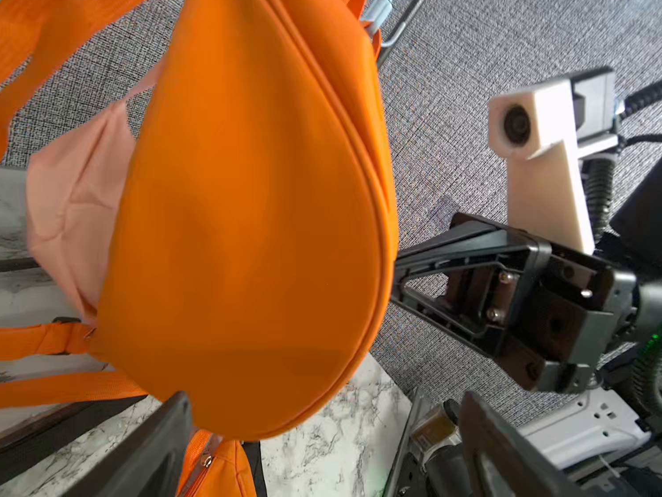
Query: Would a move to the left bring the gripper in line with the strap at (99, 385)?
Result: Yes
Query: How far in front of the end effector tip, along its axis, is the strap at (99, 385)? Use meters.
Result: Ignoring sideways offset, the strap at (99, 385) is ahead of the fingertips along the approach axis by 0.140 meters.
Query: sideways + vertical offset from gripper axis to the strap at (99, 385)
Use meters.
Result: The in-plane displacement from the gripper axis to the strap at (99, 385) amounts to 0.222 meters to the left and 0.171 meters down.
